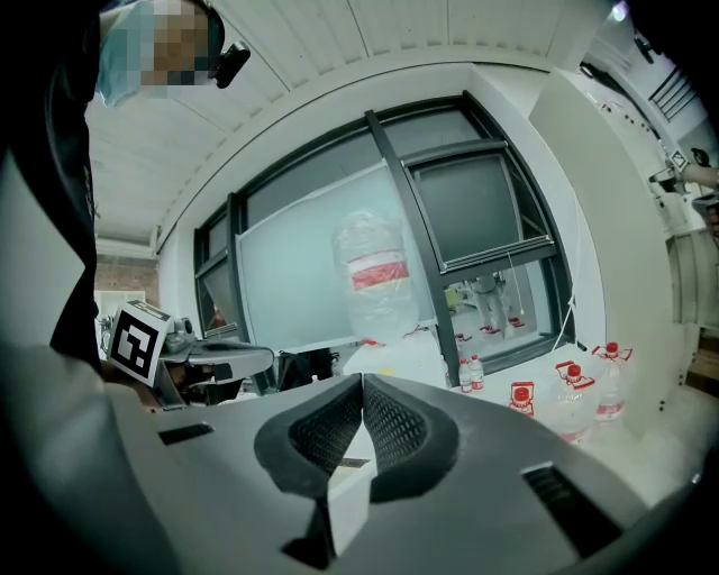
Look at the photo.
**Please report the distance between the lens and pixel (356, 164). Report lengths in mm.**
1366

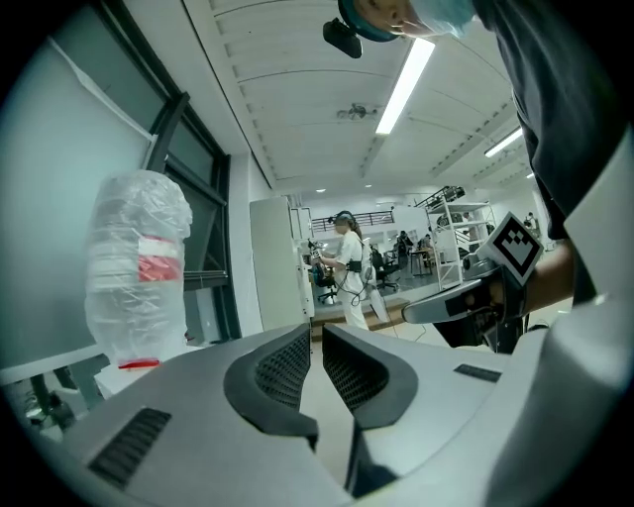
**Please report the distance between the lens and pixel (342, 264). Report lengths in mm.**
1437

